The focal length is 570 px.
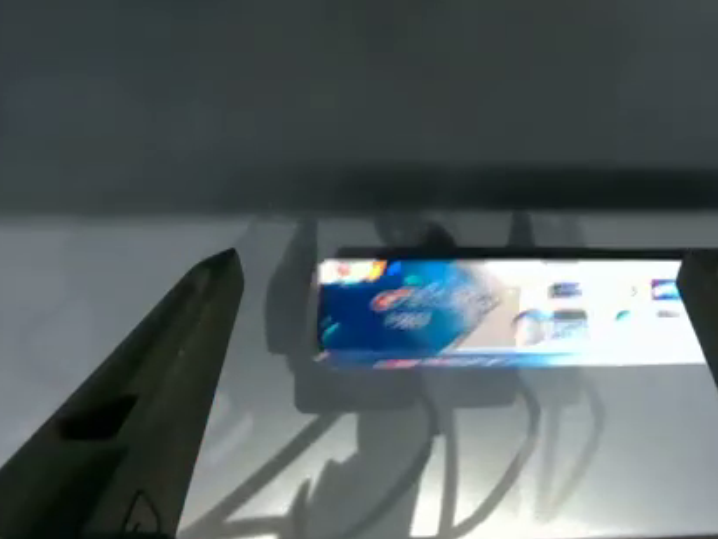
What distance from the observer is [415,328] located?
0.18 meters

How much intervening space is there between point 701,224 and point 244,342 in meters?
0.19

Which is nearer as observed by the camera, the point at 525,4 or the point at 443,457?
the point at 443,457

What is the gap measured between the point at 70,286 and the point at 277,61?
0.12m

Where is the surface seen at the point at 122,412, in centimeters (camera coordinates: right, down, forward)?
(-3.4, 2.1, 8.7)

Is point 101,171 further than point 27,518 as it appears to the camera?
Yes

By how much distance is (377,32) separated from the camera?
0.840ft

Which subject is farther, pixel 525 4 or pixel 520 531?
pixel 525 4

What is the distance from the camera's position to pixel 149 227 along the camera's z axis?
0.781 ft

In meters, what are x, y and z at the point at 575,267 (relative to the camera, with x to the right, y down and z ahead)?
(0.073, 0.000, 0.187)

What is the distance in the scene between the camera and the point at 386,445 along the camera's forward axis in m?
0.21

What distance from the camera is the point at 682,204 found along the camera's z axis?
0.760 feet

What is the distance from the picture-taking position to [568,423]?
21.1 centimetres

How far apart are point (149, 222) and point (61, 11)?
0.10 metres

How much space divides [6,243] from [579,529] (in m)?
0.25

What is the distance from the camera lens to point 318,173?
0.24 metres

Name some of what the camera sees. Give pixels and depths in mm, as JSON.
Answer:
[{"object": "box", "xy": [595, 309], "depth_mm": 184}]

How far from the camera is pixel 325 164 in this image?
0.793 feet
